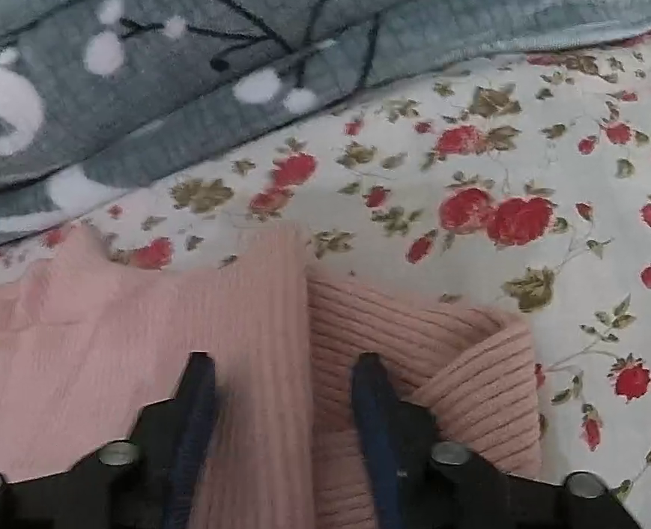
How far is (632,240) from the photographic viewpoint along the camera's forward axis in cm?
12.3

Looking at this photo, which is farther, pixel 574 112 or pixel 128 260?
pixel 128 260

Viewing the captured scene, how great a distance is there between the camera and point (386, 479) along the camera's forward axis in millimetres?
82

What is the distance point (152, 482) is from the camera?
7.3 cm

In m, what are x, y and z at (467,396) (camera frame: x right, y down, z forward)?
(0.035, 0.032, 0.105)

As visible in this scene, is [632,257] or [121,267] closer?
[632,257]

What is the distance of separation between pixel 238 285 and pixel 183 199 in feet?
0.265

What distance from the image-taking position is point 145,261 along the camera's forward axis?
0.196 metres

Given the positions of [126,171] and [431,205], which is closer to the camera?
[431,205]

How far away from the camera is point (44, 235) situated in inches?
9.41

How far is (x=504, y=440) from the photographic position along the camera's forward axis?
0.318 feet

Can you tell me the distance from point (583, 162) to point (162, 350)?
0.164m

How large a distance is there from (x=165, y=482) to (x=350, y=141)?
15.6 cm

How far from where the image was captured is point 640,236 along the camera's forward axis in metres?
0.123

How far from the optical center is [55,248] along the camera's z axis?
22.7 cm

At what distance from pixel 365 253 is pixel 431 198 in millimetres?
32

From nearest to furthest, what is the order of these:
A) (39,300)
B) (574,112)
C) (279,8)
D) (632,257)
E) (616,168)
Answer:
1. (632,257)
2. (616,168)
3. (574,112)
4. (279,8)
5. (39,300)

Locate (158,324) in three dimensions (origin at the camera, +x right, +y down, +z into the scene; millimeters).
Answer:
(-60, 22, 158)

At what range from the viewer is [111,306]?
0.578ft

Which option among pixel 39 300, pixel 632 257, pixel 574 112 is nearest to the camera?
pixel 632 257

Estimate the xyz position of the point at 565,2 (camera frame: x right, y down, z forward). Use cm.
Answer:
(12.0, -12.4, 17.6)

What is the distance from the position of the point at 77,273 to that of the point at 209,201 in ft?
0.240

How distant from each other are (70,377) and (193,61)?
0.151m
